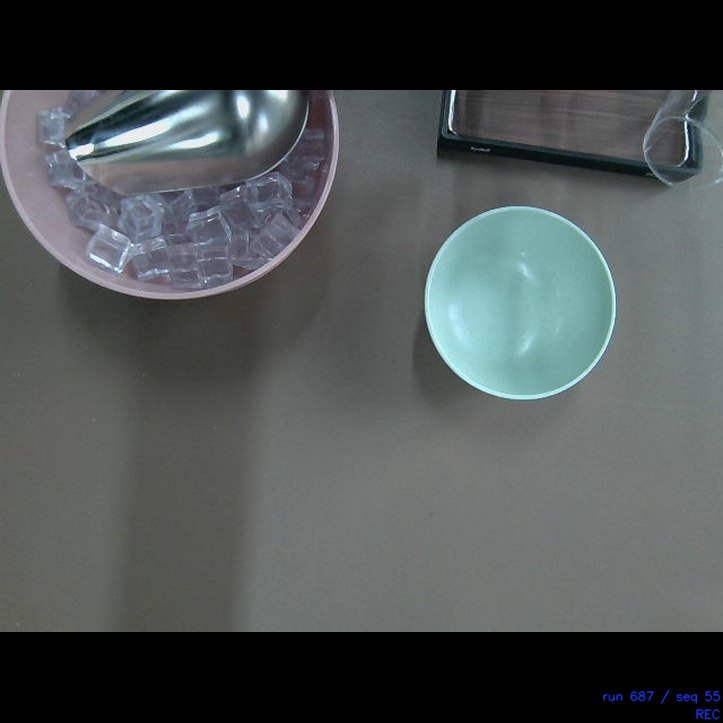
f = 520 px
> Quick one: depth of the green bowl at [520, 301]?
About 40.9cm
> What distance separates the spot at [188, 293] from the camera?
About 30.7cm
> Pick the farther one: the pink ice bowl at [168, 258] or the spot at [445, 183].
The spot at [445, 183]
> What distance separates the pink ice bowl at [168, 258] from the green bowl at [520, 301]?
About 26.1cm
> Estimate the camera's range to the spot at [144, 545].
About 38.7cm
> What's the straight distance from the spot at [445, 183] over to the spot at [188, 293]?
About 22.7cm
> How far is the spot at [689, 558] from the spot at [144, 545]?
About 42.4cm
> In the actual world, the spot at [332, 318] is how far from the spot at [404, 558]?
About 19.2cm
